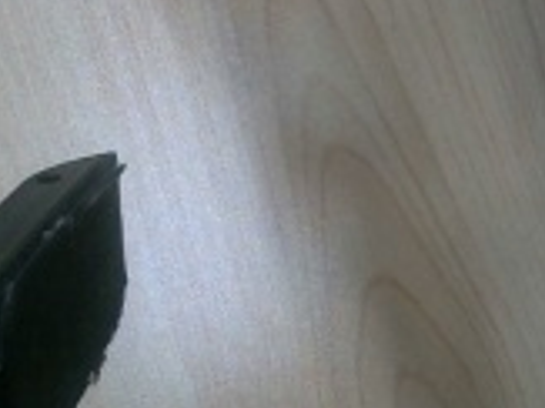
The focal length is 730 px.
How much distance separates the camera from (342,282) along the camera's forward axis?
15.7cm

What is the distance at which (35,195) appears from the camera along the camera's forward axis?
0.09 metres

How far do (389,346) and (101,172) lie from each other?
0.278 feet

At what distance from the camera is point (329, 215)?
0.16 m

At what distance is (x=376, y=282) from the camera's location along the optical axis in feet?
0.51

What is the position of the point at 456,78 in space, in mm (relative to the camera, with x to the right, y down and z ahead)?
(38, -26, 149)

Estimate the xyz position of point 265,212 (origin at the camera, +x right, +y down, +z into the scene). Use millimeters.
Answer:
(-1, 2, 158)

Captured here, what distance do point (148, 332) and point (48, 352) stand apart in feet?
0.29

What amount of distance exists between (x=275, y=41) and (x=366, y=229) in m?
0.04

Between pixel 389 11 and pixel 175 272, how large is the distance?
7.3cm

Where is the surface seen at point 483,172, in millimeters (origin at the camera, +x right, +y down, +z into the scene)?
(44, -7, 151)

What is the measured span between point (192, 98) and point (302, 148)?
0.03 m

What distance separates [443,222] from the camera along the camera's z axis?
15.3 centimetres

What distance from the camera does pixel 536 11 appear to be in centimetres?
14.5

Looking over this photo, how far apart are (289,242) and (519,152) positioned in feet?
0.17

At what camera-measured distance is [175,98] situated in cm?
15.7

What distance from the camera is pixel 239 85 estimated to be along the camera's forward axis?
15.5cm

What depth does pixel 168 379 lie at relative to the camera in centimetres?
16.5
